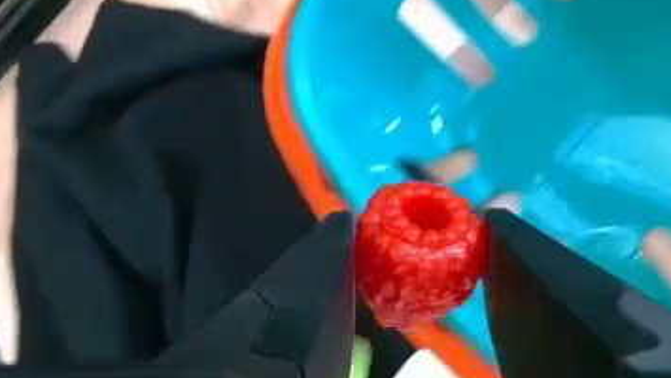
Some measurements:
Q: If you stretched a string from pixel (x=87, y=222) straight to pixel (x=261, y=259), how long would it be?
A: ~0.097 m.
Q: If you stretched a string from pixel (x=431, y=263) straight to pixel (x=651, y=182), how long would it be?
A: ~0.169 m.
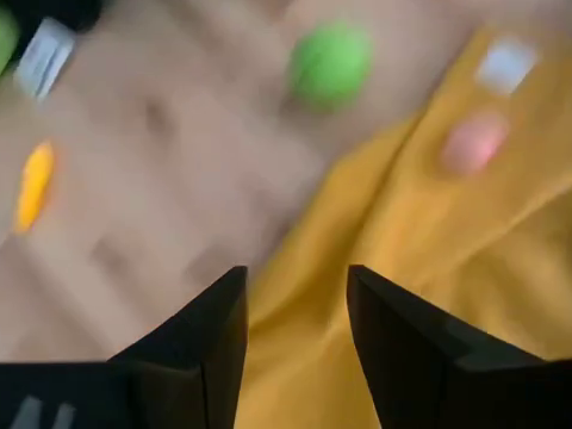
Q: If you stretched a string from pixel (x=430, y=318) straight to pixel (x=260, y=308), how long would it be?
A: ~0.204 m.
Q: If you stretched a string from pixel (x=58, y=35) straight to pixel (x=87, y=42), how long would it be?
A: ~0.024 m.
